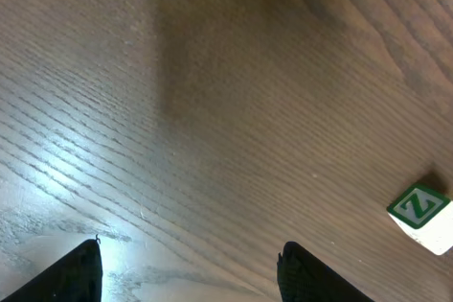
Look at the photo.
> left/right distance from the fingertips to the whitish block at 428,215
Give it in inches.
right: 6.2
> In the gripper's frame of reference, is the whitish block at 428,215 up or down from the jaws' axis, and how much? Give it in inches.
down: 2.3
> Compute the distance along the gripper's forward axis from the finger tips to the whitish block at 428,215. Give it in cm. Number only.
9.3
